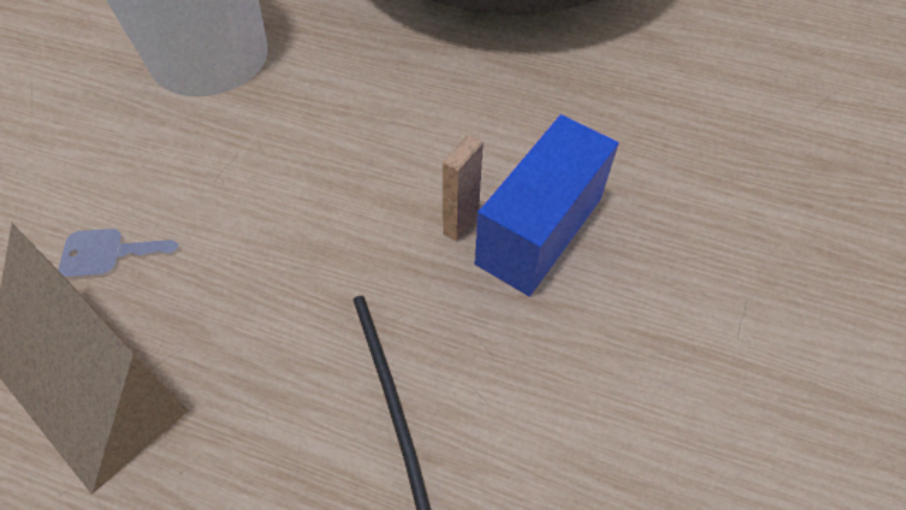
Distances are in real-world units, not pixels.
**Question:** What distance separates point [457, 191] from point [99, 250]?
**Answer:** 17 cm

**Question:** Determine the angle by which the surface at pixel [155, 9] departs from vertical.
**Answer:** 4 degrees

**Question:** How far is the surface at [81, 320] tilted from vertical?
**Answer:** 38 degrees

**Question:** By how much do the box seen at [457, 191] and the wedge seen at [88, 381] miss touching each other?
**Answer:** 13 cm

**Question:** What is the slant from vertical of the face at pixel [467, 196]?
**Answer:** 0 degrees

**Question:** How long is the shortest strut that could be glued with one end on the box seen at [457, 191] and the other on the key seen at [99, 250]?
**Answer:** 12 cm

